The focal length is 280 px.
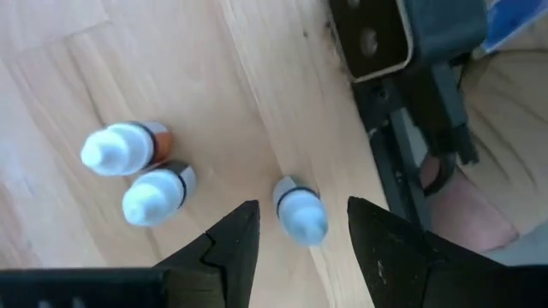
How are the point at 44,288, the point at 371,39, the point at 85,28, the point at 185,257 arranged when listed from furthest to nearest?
the point at 85,28 > the point at 371,39 > the point at 185,257 > the point at 44,288

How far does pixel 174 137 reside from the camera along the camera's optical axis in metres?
0.126

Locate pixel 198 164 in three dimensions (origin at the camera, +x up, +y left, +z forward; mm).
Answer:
(-3, 36, 128)

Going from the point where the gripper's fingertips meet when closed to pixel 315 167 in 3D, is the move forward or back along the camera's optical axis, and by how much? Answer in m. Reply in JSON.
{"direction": "forward", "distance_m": 0.024}

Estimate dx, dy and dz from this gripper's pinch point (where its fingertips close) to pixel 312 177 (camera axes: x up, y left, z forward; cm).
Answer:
(0.9, -0.7, 2.5)

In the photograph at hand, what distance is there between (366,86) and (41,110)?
0.144 meters

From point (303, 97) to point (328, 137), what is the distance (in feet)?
0.073

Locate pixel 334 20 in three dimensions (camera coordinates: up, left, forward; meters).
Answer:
(0.056, -0.024, 0.114)

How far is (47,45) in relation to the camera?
0.116 metres

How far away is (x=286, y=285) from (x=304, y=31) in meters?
0.124

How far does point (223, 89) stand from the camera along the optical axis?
0.410ft

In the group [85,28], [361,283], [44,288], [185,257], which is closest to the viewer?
[44,288]

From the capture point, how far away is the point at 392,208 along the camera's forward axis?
0.463 feet

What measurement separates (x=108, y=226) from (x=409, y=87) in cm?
14.4

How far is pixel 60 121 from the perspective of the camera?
4.73 inches

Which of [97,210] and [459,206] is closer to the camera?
[97,210]

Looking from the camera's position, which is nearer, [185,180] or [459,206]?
[185,180]

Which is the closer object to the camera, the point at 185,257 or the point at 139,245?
the point at 185,257

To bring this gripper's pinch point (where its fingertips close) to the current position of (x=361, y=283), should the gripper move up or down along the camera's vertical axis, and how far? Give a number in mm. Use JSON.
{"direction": "down", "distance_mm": 47}

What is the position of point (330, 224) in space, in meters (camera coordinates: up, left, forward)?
(-0.034, -0.027, 0.139)

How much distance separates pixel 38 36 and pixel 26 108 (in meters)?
0.031

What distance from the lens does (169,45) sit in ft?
0.394

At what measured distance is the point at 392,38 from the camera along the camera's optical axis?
0.085 m

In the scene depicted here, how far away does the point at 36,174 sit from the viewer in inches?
4.81

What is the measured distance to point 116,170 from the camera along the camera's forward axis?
0.280 feet

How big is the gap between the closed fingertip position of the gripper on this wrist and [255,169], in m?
0.032

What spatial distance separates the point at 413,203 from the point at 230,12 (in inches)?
5.02
